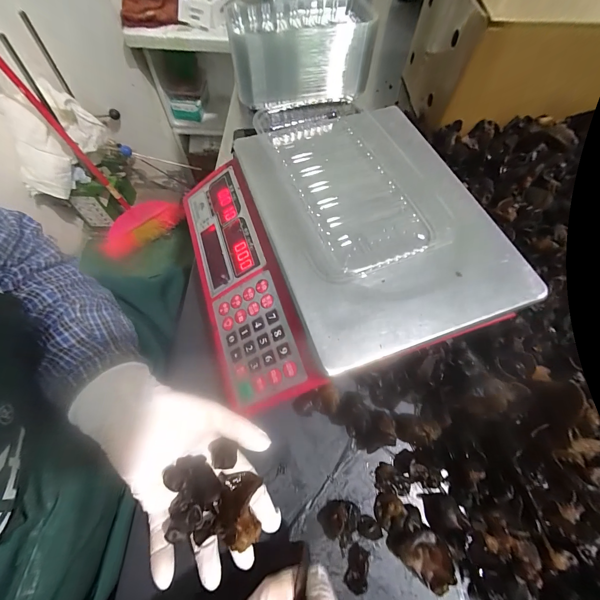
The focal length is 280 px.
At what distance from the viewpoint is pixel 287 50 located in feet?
1.411

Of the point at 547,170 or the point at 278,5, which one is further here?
the point at 278,5

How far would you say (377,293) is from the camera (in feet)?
0.807

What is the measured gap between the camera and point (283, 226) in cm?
27.7

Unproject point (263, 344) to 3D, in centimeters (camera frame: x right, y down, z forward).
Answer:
(-3.6, 4.3, 27.2)

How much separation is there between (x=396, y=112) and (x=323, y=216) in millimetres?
191

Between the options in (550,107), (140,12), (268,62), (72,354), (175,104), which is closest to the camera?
(72,354)

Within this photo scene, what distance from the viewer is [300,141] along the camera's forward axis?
1.090 feet

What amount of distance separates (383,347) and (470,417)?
13.8 cm

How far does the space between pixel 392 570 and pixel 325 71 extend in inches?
26.37

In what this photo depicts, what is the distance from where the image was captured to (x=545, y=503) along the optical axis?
23.2 centimetres

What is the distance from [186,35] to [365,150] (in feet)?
2.721

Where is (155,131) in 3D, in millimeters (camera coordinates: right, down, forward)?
(-611, -713, 1187)

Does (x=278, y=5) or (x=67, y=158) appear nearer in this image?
(x=278, y=5)

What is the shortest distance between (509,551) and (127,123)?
161.0 centimetres

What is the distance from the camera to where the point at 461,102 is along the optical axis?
0.417 m

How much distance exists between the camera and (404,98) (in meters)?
0.532

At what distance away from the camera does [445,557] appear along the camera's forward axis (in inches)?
9.40

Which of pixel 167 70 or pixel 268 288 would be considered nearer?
pixel 268 288

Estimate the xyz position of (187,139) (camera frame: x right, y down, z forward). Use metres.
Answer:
(-0.479, -0.684, 1.197)

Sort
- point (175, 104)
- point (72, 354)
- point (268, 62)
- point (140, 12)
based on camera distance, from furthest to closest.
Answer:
point (175, 104) > point (140, 12) > point (268, 62) > point (72, 354)

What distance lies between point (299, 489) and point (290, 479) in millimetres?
12

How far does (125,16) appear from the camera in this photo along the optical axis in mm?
873
